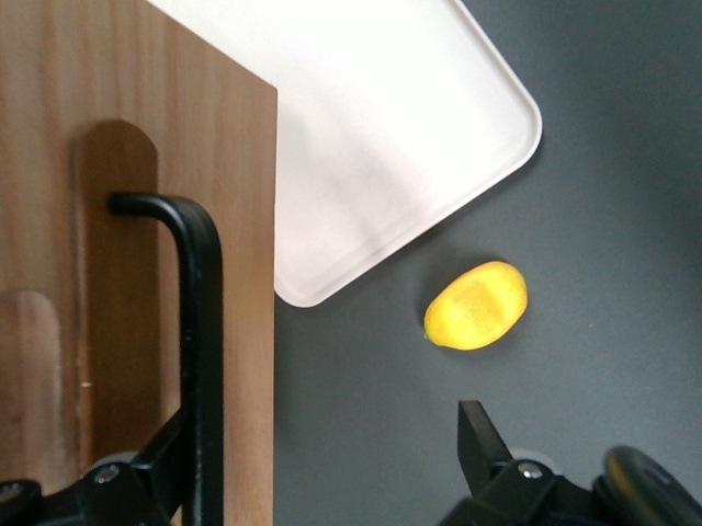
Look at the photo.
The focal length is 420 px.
[request] Locate a yellow lemon with one point. Return JSON.
[reply] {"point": [476, 305]}
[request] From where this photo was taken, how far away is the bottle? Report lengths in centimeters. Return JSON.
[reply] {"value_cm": null}
[request] The surface at (151, 202) nearer to the lens than the surface at (368, 262)? Return JSON.
[reply] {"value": true}
[request] I want to know how far the surface at (375, 338) is from the cream tray at (372, 143). Report lengths in centimeters. Return JSON.
[reply] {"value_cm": 17.3}
